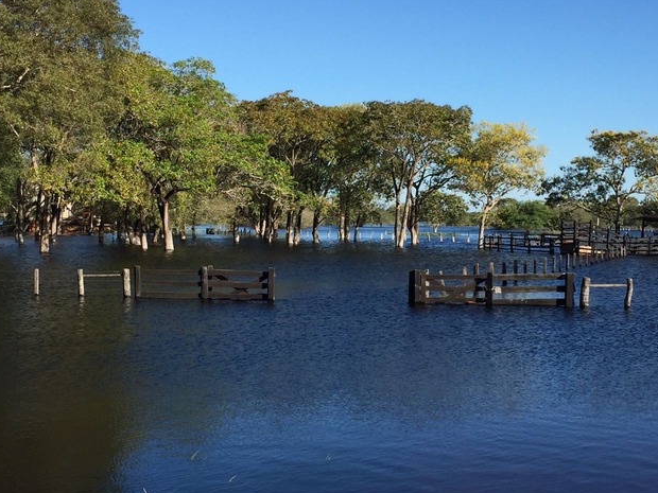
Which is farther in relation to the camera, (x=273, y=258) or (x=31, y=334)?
(x=273, y=258)

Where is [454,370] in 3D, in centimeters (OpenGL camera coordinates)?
(371, -366, -1969)

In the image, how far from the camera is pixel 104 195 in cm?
5677

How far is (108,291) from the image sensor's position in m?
37.6

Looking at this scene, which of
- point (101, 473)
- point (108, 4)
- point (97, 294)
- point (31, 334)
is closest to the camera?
point (101, 473)

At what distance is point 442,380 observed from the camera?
1848 cm

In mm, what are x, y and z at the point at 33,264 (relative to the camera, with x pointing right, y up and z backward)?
(-24203, -1478, -54454)

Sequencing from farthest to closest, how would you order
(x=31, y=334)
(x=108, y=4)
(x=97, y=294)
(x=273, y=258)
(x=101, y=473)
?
(x=273, y=258) → (x=108, y=4) → (x=97, y=294) → (x=31, y=334) → (x=101, y=473)

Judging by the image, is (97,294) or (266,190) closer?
(97,294)

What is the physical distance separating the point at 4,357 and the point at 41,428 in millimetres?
8000

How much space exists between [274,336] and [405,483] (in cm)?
1404

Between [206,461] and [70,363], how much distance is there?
971 centimetres

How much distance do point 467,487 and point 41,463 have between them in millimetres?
7626

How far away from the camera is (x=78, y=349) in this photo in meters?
22.3

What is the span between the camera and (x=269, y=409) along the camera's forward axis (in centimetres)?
1559

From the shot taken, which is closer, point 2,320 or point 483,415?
point 483,415

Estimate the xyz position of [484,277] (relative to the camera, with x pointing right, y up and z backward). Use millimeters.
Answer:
(7649, -1514, -32824)

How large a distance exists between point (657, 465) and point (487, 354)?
982 cm

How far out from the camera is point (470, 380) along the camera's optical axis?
1852cm

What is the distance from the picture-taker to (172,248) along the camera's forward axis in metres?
72.6

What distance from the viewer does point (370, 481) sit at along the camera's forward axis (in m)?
11.6

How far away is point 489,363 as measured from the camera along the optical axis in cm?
2079

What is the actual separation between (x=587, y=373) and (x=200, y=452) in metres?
12.1
